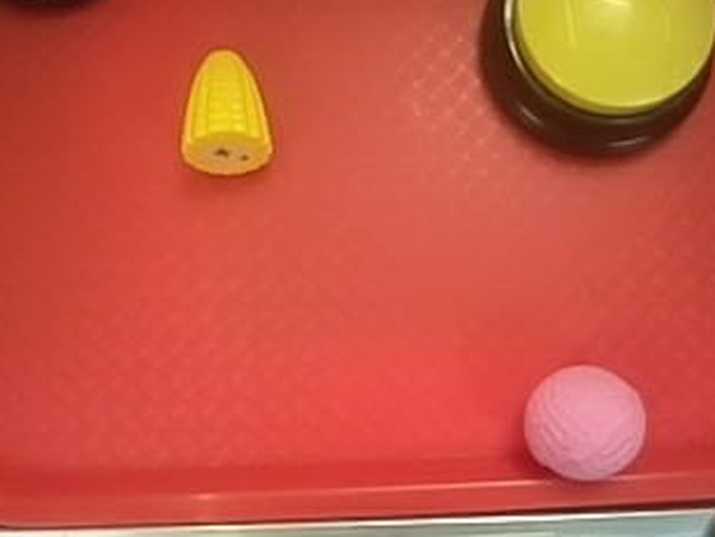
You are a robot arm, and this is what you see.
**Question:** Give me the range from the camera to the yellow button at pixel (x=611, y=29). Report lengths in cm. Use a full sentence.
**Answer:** The yellow button at pixel (x=611, y=29) has a depth from the camera of 25.7 centimetres.

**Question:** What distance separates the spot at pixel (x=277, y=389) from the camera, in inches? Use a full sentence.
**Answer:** The range from the camera to the spot at pixel (x=277, y=389) is 11.0 inches.

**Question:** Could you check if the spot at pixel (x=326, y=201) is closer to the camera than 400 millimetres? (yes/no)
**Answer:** yes

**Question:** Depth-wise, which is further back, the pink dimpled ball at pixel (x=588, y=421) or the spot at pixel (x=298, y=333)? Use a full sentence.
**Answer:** Of the pink dimpled ball at pixel (x=588, y=421) and the spot at pixel (x=298, y=333), the camera is farther from the spot at pixel (x=298, y=333).

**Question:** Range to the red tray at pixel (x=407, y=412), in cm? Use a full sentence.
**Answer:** The red tray at pixel (x=407, y=412) has a depth from the camera of 27.6 centimetres.

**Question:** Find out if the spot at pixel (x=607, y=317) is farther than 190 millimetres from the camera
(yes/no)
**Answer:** yes

